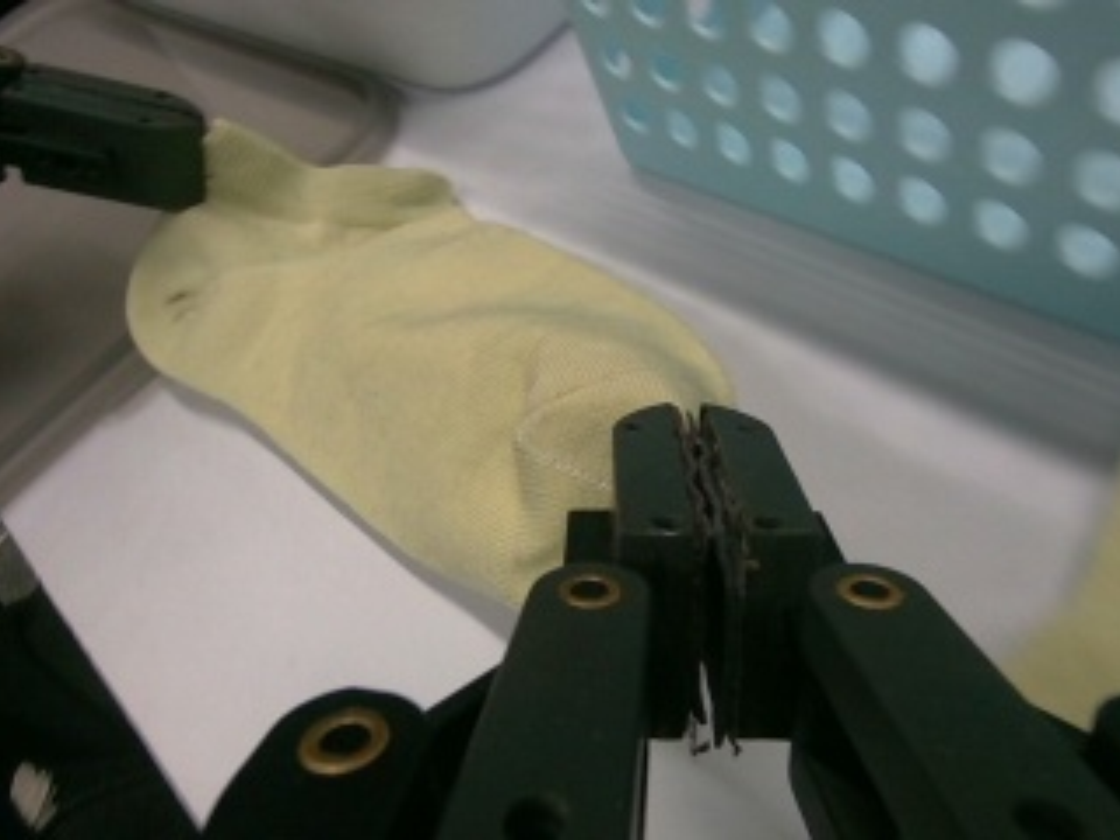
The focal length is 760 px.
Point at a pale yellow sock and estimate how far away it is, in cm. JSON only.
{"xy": [428, 351], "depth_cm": 15.8}
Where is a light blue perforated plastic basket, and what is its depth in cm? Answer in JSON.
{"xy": [1093, 155], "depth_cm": 11.3}
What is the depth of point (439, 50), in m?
0.238
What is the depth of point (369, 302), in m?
0.179
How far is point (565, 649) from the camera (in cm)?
6.2
